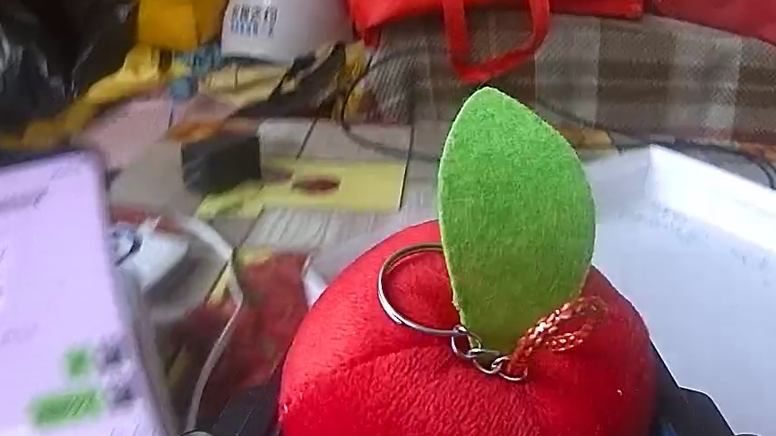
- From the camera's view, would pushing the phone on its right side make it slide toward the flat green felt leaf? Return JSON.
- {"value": "no"}
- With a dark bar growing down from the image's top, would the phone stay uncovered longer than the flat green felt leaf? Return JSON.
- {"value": "yes"}
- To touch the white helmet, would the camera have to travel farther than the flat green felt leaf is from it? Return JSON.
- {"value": "yes"}
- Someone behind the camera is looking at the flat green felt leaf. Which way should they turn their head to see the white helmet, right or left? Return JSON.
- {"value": "left"}
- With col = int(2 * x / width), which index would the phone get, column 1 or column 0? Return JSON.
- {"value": "column 0"}
